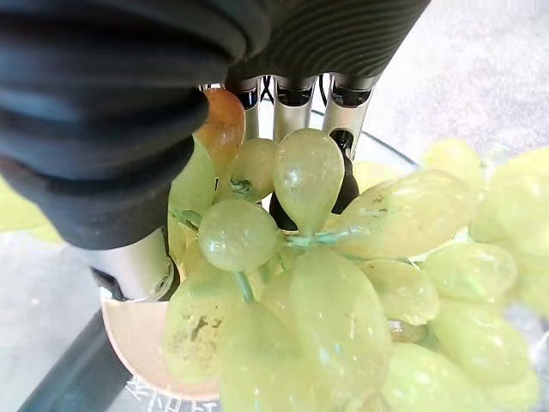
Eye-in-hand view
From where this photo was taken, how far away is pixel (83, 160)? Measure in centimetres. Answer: 4.5 cm.
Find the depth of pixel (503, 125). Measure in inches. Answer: 24.1 in.
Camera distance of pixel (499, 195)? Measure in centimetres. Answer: 8.4 cm.
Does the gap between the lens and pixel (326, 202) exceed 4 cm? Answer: Yes.
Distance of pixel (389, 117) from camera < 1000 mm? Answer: Yes.
